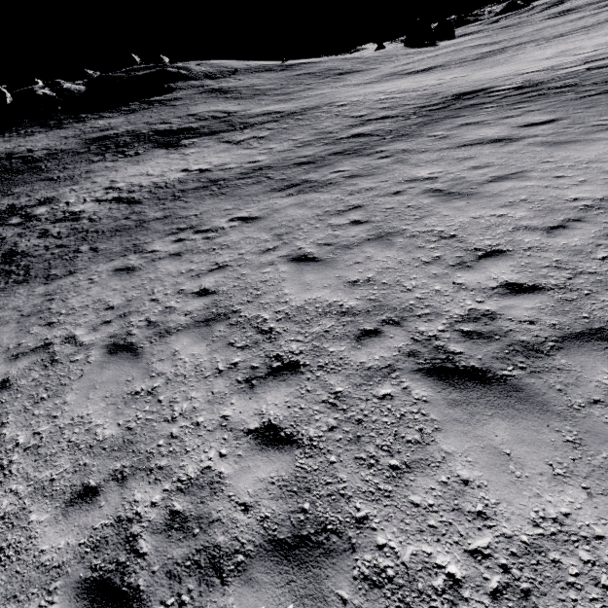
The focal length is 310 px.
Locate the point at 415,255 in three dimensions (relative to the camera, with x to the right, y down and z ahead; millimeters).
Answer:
(2159, -938, 6050)

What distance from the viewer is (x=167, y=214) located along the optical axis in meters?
12.6

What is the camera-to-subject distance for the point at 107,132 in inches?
1270

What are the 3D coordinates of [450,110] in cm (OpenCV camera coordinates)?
(738, -974, 1583)

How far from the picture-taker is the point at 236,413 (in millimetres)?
4055

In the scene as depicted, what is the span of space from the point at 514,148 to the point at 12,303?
1567 centimetres

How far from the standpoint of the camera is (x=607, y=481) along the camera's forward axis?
261 centimetres

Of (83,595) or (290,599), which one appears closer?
(290,599)

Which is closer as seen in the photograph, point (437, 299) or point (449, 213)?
point (437, 299)

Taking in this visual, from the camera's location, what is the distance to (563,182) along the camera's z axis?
22.9 ft

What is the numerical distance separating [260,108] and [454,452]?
123 ft

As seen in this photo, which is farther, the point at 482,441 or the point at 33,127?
the point at 33,127

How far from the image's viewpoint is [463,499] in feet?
9.00

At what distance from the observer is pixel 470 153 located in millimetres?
10055

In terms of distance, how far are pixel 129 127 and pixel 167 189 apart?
24.0 meters

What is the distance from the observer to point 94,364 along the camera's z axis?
5.70 metres

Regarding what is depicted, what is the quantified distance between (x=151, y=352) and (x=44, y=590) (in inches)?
127

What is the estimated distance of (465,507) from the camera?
2.70 metres

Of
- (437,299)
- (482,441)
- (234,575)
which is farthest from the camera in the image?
(437,299)

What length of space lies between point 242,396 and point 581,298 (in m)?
4.79

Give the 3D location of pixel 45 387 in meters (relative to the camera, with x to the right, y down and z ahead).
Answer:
(-4.63, 1.50, 5.51)

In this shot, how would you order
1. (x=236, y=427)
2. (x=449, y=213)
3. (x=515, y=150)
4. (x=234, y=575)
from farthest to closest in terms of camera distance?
1. (x=515, y=150)
2. (x=449, y=213)
3. (x=236, y=427)
4. (x=234, y=575)

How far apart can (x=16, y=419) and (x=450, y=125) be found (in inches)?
663
